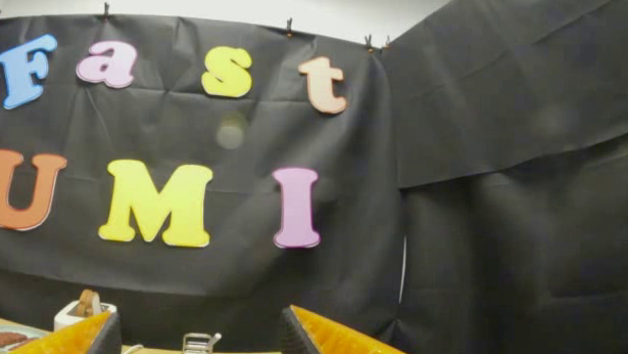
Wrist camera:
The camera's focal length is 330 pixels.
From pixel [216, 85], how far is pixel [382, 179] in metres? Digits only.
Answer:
0.73
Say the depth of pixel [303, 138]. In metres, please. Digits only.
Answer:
1.20
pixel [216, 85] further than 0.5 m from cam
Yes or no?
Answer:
yes
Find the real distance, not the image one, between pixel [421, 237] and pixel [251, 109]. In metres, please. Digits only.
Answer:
0.80
